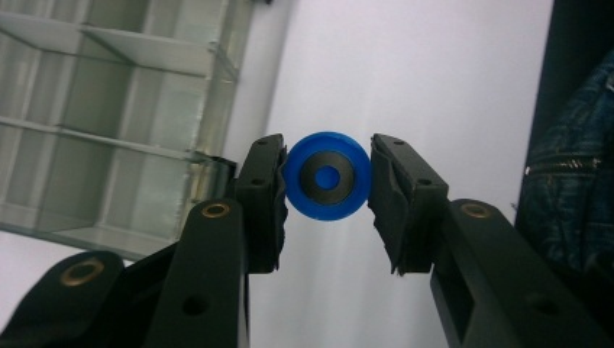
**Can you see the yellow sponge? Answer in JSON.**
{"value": false}

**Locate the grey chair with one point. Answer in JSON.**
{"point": null}

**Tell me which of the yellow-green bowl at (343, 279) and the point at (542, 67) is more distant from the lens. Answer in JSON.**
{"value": null}

**Please compute the straight-line distance between the blue disc at (326, 176) and the point at (480, 174). (in cm) Answer in JSON.**
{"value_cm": 11.0}

